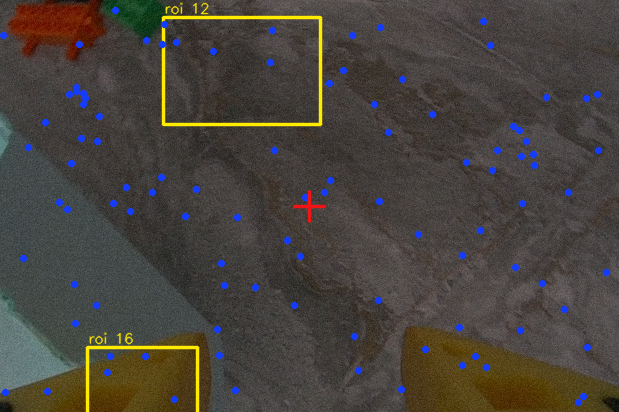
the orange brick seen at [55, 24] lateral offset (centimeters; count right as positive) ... -21.5
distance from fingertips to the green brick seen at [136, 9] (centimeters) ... 34.9
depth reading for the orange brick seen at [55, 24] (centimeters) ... 40.2
